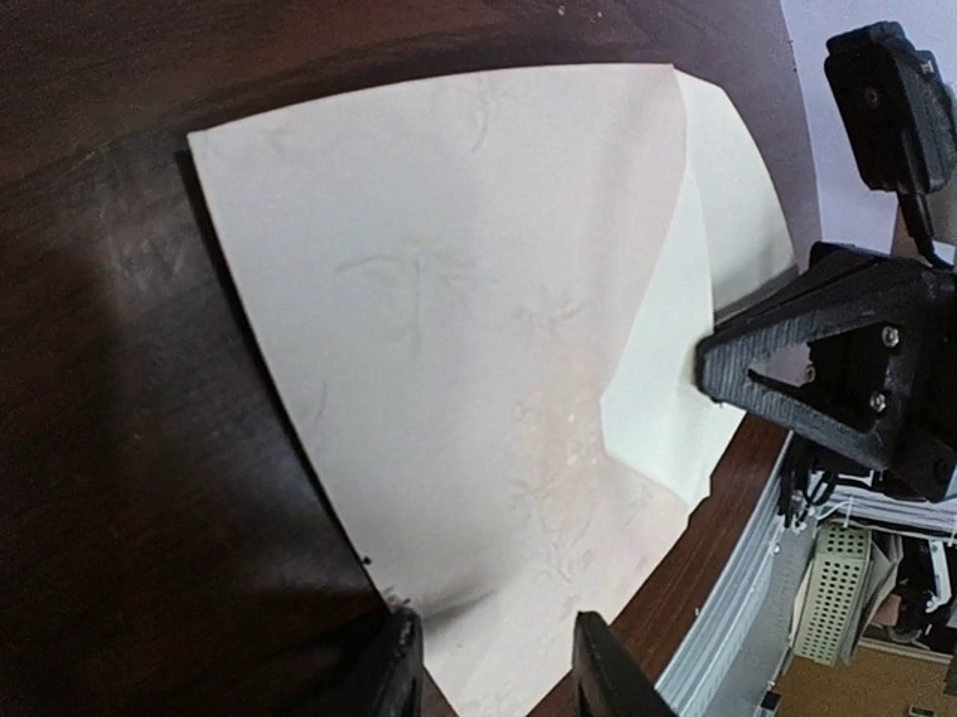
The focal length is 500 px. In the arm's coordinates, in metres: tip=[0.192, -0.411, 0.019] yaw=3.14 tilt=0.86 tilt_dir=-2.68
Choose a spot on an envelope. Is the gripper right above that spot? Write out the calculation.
Envelope: at (449, 329)
Going straight down, the gripper lands at: (450, 609)
Gap right in the image ≈ -0.001 m
Gap up in the image ≈ 0.061 m
Image right, in the arm's axes = (cos(yaw), sin(yaw)) = (cos(3.14), sin(3.14)) = (-1.000, 0.002)
Image up, in the arm's axes = (-sin(yaw), cos(yaw)) = (-0.002, -1.000)
Move = gap right × image right + gap up × image up = -0.001 × (-1.000, 0.002) + 0.061 × (-0.002, -1.000) = (0.001, -0.061) m
Goal = tip + move = (0.192, -0.411) + (0.001, -0.061) = (0.193, -0.472) m
Length of the move = √(0.001² + (-0.061)²) = 0.061 m
Lined up (within 0.02 m)? 0.061 ≥ 0.02, so no
